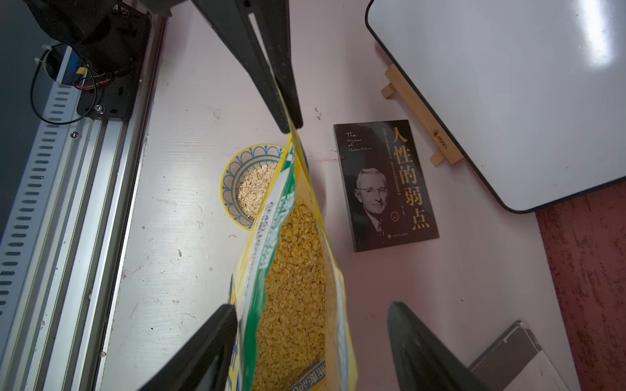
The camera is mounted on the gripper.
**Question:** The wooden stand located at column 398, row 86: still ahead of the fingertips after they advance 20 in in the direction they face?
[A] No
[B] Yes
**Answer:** A

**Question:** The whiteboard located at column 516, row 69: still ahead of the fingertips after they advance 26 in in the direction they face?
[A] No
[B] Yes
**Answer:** A

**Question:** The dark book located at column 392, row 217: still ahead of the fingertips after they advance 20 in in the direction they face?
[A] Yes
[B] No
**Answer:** B

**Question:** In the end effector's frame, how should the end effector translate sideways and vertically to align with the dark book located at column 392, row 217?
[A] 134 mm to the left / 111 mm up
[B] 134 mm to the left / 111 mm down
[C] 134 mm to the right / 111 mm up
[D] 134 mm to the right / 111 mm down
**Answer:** D

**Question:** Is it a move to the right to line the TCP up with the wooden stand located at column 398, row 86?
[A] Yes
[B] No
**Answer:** A

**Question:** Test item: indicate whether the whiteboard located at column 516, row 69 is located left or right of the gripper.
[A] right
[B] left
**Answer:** A

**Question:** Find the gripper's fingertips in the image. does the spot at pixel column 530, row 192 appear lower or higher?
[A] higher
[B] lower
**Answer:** A

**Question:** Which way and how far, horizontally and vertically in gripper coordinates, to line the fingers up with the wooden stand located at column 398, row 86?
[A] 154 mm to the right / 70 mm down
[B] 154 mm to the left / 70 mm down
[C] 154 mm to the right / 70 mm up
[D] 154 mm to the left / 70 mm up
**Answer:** C

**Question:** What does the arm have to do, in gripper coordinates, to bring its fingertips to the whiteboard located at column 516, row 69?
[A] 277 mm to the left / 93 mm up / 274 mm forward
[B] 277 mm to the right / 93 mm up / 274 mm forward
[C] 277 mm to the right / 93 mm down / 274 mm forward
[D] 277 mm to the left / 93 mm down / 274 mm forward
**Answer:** B

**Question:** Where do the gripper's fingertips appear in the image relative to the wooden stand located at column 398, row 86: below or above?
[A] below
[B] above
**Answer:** A

